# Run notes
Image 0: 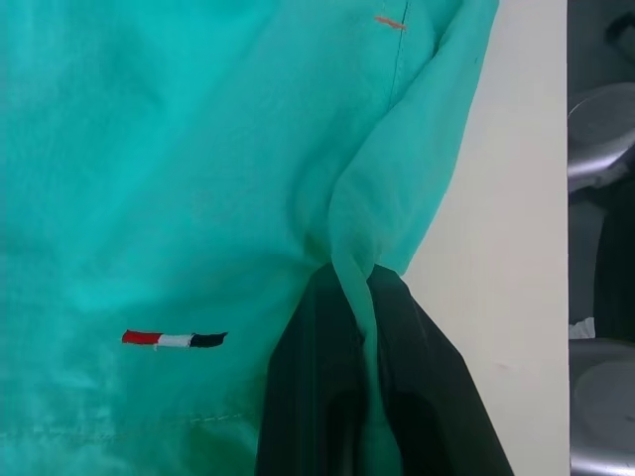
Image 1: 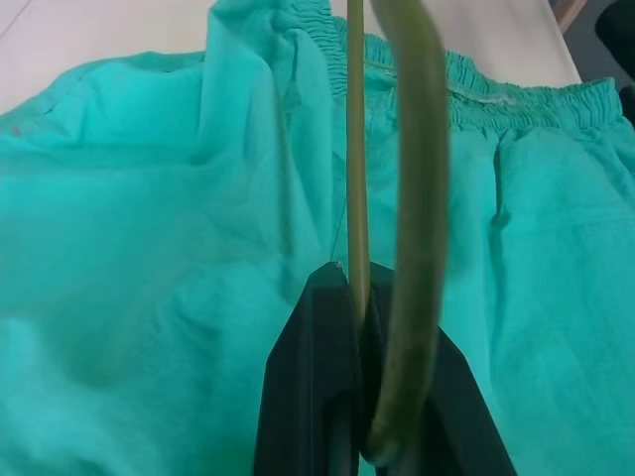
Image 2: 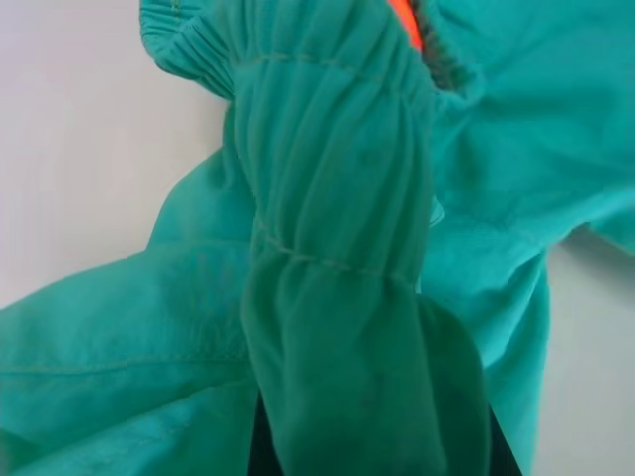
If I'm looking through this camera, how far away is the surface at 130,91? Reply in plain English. It's 20.4 centimetres away.
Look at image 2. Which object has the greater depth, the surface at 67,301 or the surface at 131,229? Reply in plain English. Looks like the surface at 131,229.
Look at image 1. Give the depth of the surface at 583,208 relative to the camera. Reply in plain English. Close to 18.8 centimetres.
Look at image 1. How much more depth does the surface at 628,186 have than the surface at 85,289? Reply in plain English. It's 6.8 centimetres farther away.
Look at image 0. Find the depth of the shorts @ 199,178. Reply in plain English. Its depth is about 10.0 centimetres.
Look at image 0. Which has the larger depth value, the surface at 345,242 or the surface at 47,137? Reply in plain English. The surface at 47,137 is farther.
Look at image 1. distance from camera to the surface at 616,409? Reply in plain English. 15.4 centimetres from the camera.
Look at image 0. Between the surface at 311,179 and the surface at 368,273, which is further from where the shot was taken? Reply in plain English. The surface at 311,179, I'd say.
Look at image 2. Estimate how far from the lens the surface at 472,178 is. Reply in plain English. Its depth is about 13.4 centimetres.
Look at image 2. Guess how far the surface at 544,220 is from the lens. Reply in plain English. That's 13.3 centimetres.
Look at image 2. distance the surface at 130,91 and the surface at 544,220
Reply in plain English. About 20.3 centimetres, straight-line.
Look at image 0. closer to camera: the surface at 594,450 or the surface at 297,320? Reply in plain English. The surface at 297,320, it seems.
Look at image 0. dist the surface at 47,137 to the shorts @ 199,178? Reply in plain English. 4.5 centimetres
